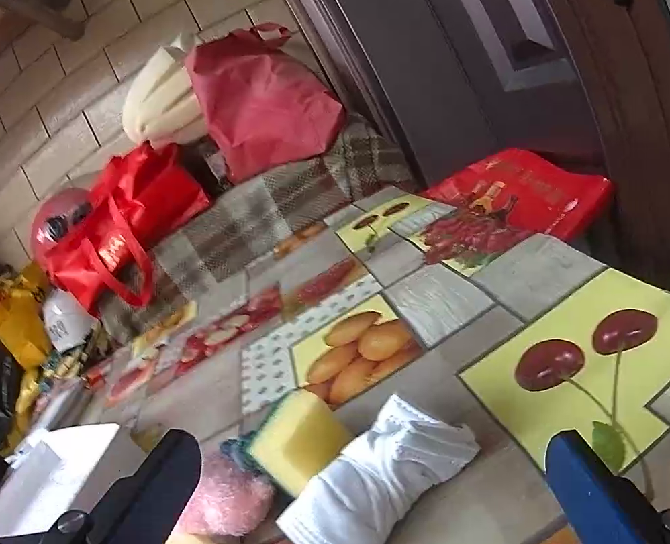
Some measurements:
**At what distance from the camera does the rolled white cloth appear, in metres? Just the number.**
0.151

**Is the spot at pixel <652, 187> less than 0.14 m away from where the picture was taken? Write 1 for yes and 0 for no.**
0

